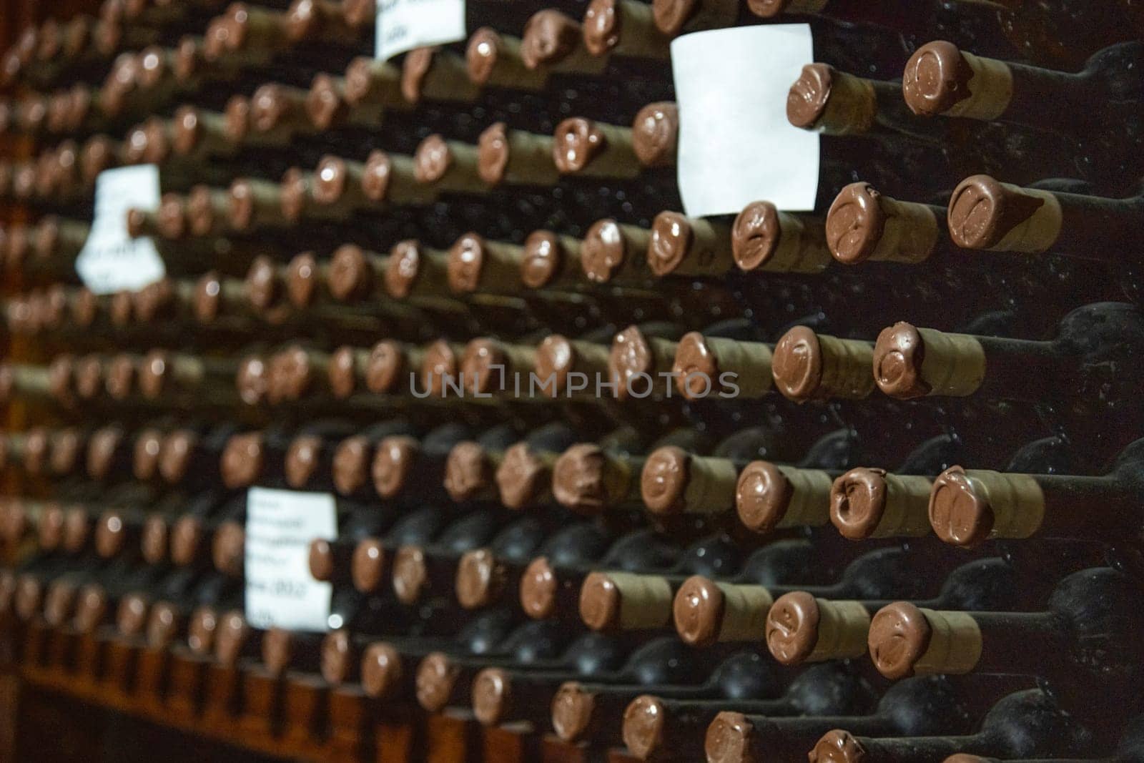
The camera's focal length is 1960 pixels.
Estimate the camera's range to the label tag on rack at [743, 118]. (in metres)
Answer:
0.959
distance the brown wax seal at [987, 212] and the label tag on rack at [743, 118]
(in metres)
Answer:
0.172
Looking at this photo, what's the depth of the brown wax seal at [987, 212] in metres?
Answer:
0.825
Estimate how far from the lens the spot at pixel [789, 40] is. (in metres)
Answer:
0.945
What distance is there between the spot at pixel [881, 448] and the spot at pixel [789, 40] in metres?
Answer:
0.203
